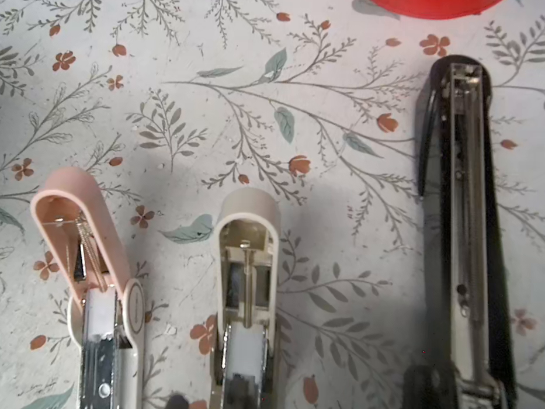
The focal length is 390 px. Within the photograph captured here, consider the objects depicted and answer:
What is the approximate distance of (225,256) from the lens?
0.447 feet

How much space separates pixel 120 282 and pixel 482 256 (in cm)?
14.6

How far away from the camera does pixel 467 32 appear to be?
9.85 inches

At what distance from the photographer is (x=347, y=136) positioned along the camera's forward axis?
0.22 metres

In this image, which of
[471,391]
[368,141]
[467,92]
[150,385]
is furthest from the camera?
[368,141]

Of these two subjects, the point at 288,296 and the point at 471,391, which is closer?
the point at 471,391

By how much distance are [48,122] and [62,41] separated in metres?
0.07

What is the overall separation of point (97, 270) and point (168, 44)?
0.16 m

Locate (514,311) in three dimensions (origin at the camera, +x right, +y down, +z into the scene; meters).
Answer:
(0.102, 0.043, 0.188)

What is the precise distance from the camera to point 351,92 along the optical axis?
0.770 ft

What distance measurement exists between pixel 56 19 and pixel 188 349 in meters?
0.24

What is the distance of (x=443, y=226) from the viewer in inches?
6.88

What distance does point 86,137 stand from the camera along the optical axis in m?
0.22

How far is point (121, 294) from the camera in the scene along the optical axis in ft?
0.53

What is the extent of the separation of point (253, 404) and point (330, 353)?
9.6 cm

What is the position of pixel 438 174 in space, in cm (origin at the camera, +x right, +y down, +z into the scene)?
(7.1, -1.3, 18.7)

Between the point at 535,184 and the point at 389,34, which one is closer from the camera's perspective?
the point at 535,184

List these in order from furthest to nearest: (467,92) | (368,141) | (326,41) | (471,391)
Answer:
(326,41)
(368,141)
(467,92)
(471,391)

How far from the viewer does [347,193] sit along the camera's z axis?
20.9 centimetres

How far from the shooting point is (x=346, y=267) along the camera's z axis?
19.4cm

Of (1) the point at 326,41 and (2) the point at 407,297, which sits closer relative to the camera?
(2) the point at 407,297

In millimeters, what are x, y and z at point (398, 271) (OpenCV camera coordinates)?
(56, 29, 194)
